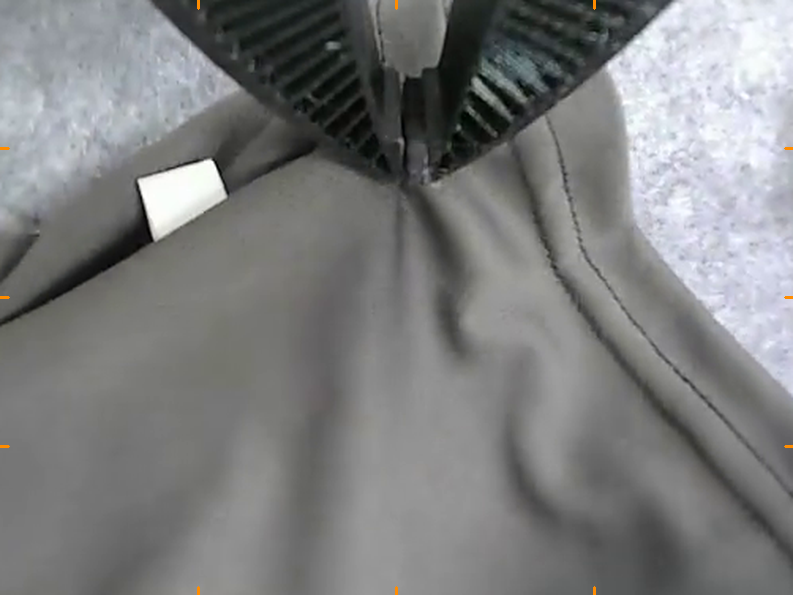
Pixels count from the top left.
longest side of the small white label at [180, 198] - 0.015 m
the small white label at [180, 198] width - 0.011 m
